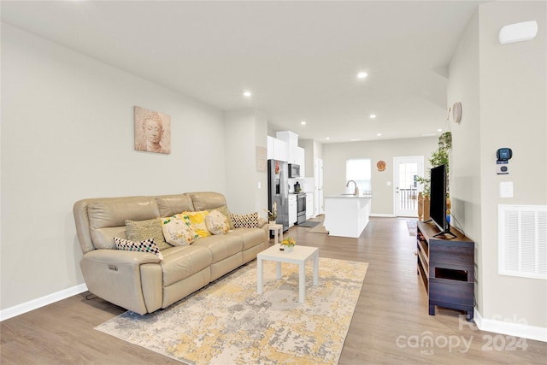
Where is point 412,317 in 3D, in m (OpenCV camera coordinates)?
(1.24, 1.21, 2.29)

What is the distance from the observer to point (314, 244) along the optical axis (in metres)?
4.95

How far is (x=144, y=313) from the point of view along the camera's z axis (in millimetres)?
2256

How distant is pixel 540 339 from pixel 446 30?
2.75 metres

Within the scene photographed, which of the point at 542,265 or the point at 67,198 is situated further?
the point at 67,198

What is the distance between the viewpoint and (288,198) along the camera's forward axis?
21.0ft

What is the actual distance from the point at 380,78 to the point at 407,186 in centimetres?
613

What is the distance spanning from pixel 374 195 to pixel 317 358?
808 centimetres

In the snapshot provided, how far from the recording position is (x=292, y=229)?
6.44 meters

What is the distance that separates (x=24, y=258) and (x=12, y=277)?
0.57 feet

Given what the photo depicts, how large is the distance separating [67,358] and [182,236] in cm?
145

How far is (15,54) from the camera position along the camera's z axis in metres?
2.42

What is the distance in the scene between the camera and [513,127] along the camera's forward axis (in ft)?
6.59

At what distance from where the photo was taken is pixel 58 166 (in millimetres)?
2707

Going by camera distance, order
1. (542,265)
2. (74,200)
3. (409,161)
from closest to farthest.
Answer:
(542,265), (74,200), (409,161)

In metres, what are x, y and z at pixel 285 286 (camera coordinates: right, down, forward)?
(0.13, 1.21, 2.97)

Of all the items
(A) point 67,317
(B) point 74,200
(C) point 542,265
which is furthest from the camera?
(B) point 74,200

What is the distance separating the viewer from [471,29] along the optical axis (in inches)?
90.7

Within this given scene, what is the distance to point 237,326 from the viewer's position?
2150 mm

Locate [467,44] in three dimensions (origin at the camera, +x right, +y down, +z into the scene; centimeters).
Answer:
(184, -132, 243)

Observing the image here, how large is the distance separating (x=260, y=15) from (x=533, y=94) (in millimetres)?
2273

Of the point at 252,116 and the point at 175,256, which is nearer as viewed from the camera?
the point at 175,256

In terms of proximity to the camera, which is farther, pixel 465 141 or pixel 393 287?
pixel 393 287
